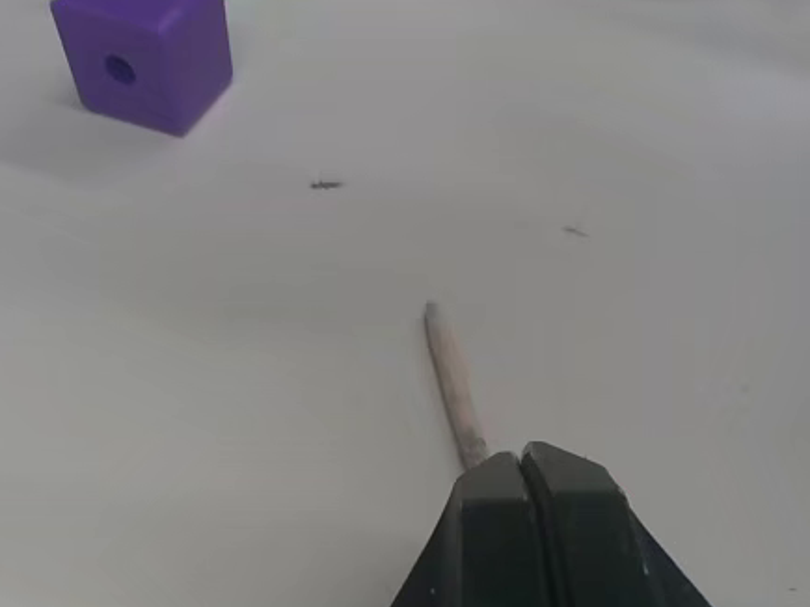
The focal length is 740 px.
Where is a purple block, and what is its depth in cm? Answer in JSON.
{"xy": [144, 34], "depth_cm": 15.8}
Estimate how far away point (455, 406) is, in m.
0.14
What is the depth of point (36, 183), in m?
0.17
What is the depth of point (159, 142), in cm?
17.8
